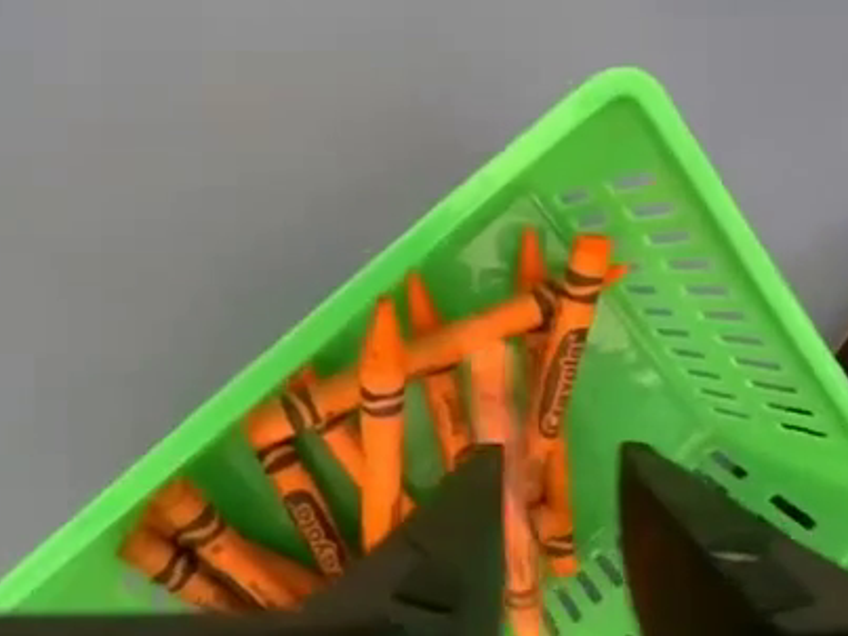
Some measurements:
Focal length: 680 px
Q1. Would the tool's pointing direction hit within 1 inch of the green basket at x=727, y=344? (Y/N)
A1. N

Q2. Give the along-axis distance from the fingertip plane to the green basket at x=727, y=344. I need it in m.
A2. 0.044 meters

